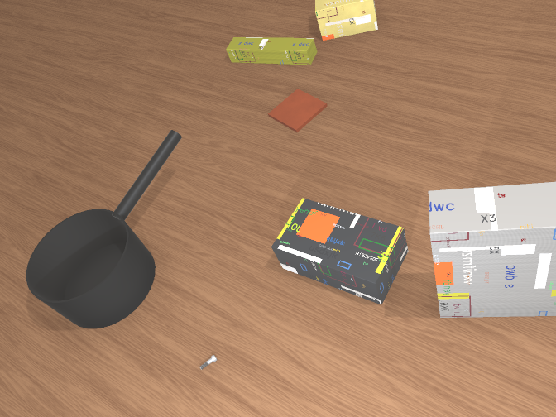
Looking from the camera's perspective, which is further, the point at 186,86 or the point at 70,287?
the point at 186,86

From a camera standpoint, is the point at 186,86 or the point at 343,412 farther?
the point at 186,86

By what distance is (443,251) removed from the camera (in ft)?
1.946

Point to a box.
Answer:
(272, 50)

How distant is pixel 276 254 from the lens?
0.812m

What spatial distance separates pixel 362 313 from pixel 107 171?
61.9 centimetres

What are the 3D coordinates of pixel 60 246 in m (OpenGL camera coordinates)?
(-0.361, -0.063, -0.931)

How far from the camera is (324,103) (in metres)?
1.041

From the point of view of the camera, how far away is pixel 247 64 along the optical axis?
119.8 centimetres

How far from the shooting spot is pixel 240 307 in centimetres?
82.7

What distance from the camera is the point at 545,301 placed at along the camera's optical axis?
653 millimetres

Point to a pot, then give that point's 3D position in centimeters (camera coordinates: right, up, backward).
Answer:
(95, 256), at (-31.8, -8.3, -97.3)

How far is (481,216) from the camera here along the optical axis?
1.849 ft

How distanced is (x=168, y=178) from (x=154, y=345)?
342mm

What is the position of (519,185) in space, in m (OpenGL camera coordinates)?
(0.261, 0.025, -0.573)

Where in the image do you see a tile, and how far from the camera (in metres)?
[297, 110], 1.050 metres

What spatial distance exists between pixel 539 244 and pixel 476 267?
7.7 cm

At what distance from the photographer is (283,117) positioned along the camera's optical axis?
105.0 centimetres

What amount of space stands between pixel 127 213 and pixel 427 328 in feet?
1.644
